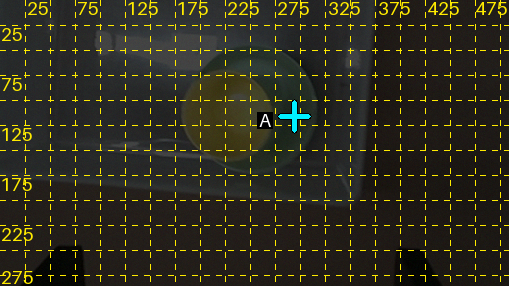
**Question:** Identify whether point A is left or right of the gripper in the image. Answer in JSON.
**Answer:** {"estimate": "right"}

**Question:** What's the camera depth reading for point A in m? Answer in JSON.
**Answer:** {"estimate_m": 0.480}

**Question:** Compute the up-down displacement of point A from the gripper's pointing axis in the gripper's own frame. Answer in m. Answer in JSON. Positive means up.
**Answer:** {"up_m": 0.002}

